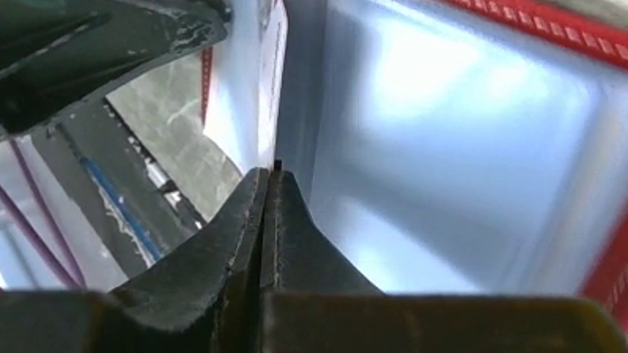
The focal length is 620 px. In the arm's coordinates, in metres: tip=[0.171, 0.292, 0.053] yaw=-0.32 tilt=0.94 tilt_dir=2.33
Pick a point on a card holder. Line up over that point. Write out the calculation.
Card holder: pixel (479, 137)
Where the gripper would land: (361, 143)
Gap right in the image: about 0.034 m
Gap up in the image: about 0.016 m
Image right, in the arm's axes = (cos(yaw), sin(yaw)) = (cos(-0.32), sin(-0.32)) = (0.949, -0.315)
Image up, in the arm's axes = (-sin(yaw), cos(yaw)) = (0.315, 0.949)
Move = gap right * image right + gap up * image up = 0.034 * (0.949, -0.315) + 0.016 * (0.315, 0.949) = (0.037, 0.004) m
New position = tip + move = (0.171, 0.292) + (0.037, 0.004) = (0.208, 0.296) m
Distance to move = sqrt(0.037^2 + 0.004^2) = 0.037 m
Lined up already (within 0.02 m)? 0.037 >= 0.02, so no
